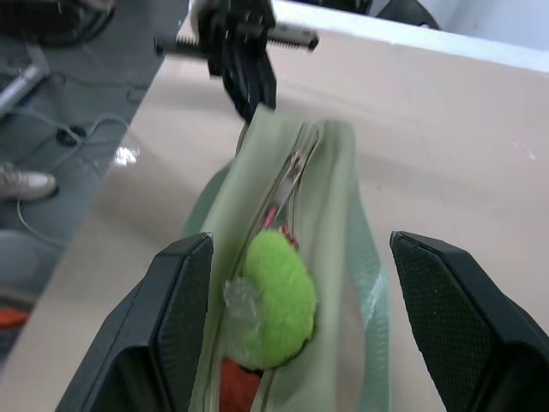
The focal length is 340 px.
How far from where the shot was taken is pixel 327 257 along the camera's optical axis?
0.145m

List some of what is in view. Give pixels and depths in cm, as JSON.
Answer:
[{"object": "plush keychain", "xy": [269, 296], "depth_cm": 13.3}]

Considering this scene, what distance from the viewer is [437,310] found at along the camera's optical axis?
77 mm

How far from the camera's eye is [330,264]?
0.468ft

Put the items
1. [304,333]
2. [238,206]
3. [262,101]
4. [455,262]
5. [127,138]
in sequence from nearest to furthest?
[455,262], [304,333], [238,206], [262,101], [127,138]

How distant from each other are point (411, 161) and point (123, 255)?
35.4 centimetres

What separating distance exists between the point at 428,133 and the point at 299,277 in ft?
1.400

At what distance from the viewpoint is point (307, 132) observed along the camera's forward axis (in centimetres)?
19.4

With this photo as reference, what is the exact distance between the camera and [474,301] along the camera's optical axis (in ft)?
0.214

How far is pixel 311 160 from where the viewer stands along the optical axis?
0.615 ft

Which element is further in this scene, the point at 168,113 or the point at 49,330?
the point at 168,113

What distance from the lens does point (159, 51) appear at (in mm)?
239

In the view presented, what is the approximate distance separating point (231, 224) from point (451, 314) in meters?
0.107

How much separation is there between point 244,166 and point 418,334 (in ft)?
0.373

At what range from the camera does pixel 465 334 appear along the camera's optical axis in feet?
0.219

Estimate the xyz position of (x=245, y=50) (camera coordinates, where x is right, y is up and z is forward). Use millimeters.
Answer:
(-17, 107, 233)

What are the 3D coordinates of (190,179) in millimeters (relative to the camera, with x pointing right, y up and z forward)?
(-87, 28, 366)

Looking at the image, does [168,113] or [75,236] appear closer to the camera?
[75,236]
